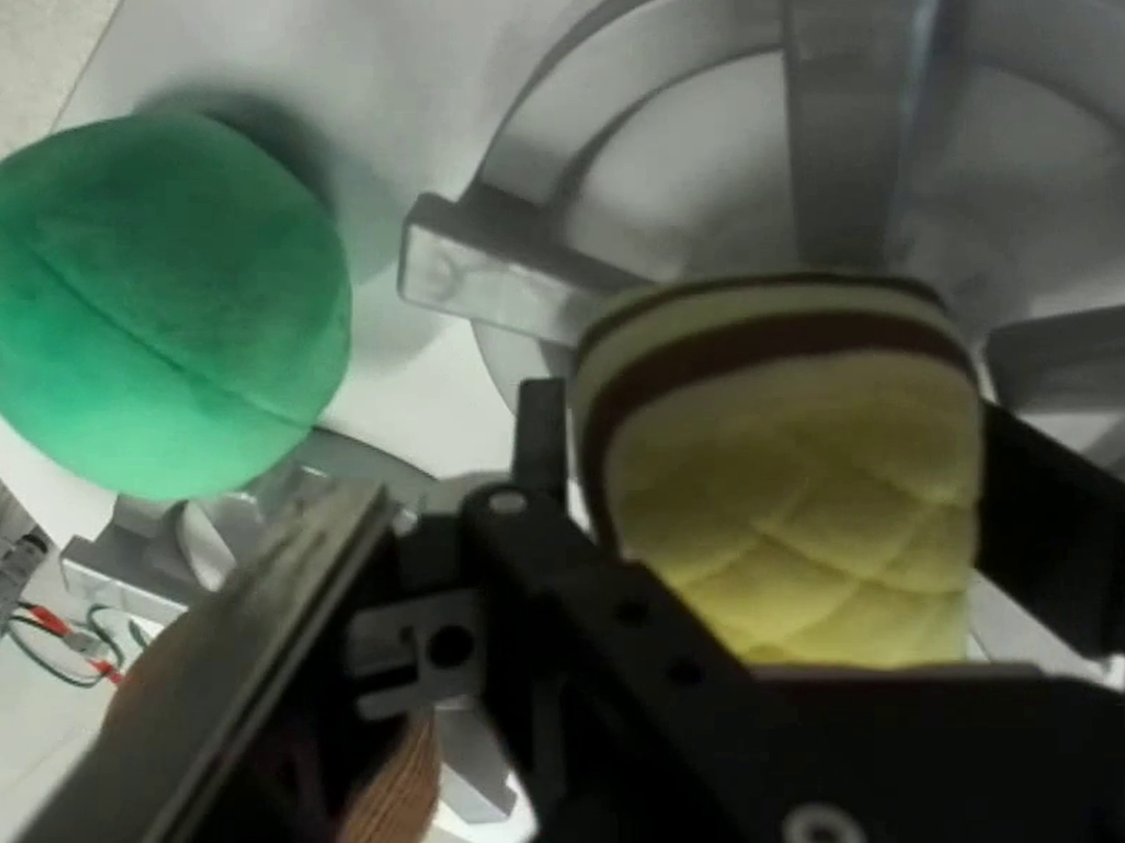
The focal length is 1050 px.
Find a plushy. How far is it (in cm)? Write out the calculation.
Location: (806, 486)
Opposite edges: (575, 471), (982, 471)
Size in pixels = 982 - 575 = 407 px
True size ≈ 5.2 cm
Depth = focal length * true size / size in pixels = 1050 * 5.2 / 407 = 13.4 cm
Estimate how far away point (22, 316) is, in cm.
16.3
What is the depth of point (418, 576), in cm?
11.6
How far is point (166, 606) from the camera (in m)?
0.28
